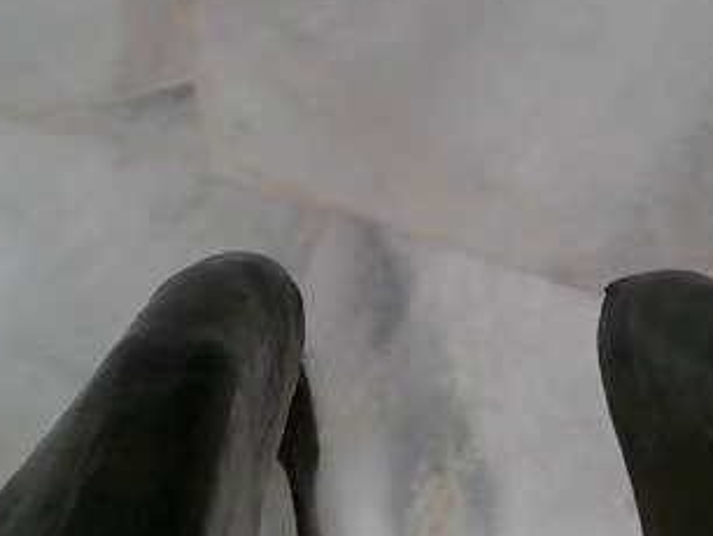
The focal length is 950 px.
Operator: How far is the spot at pixel (441, 339) from me, looking through this camera? [mm] A rough figure will do.
Robot: 657 millimeters
Operator: The spot at pixel (602, 68) — depth? [mm] A rough figure will do.
Robot: 650 millimeters
Operator: What's the z-distance of the spot at pixel (467, 341) from the camera? [mm] A rough figure will do.
Robot: 657 millimeters
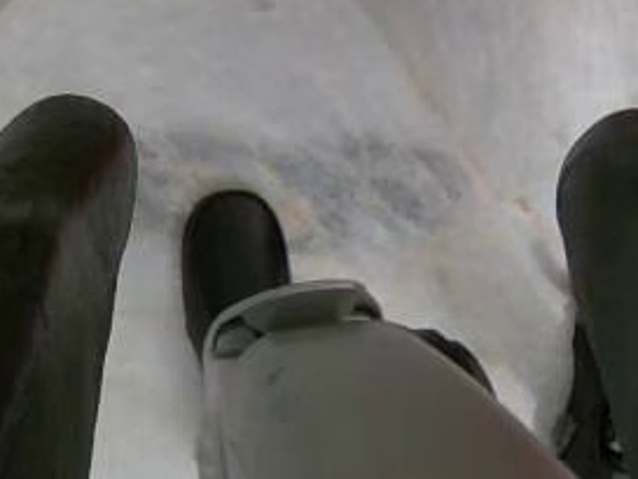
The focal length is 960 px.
Operator: How far is the spot at pixel (555, 377) from me, looking through this camera? [mm] A rough figure will do.
Robot: 716 millimeters
Operator: The spot at pixel (234, 106) — depth? [mm] A rough figure will do.
Robot: 643 millimeters
Operator: What's the z-distance of the spot at pixel (524, 115) from the camera? [mm] A rough figure will do.
Robot: 685 millimeters
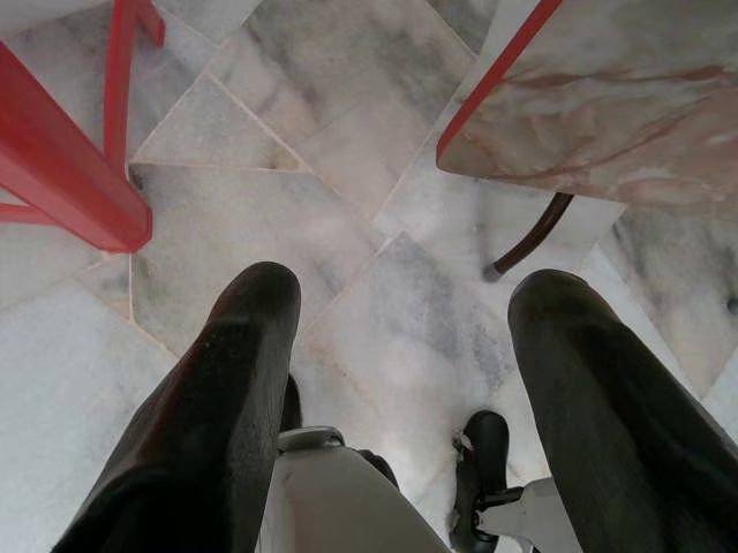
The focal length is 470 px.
Operator: How far is the spot at pixel (373, 59) from me, looking through this camera? [mm] A rough figure will do.
Robot: 724 millimeters
Operator: The spot at pixel (153, 282) — depth? [mm] A rough figure will do.
Robot: 619 millimeters
Operator: What's the z-distance of the spot at pixel (98, 225) from the camera? [mm] A rough figure will do.
Robot: 517 millimeters
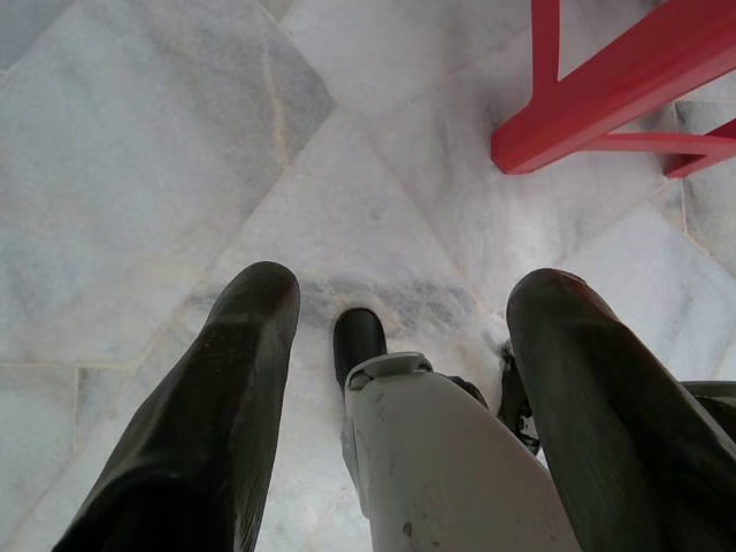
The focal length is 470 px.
Operator: How far is the spot at pixel (521, 338) from me, looking through this camera? [mm] A rough figure will do.
Robot: 98 millimeters
Operator: The spot at pixel (446, 292) — depth? [mm] A rough figure will do.
Robot: 672 millimeters
Operator: What's the z-distance of the spot at pixel (713, 175) from the camera? [mm] A rough figure will do.
Robot: 757 millimeters
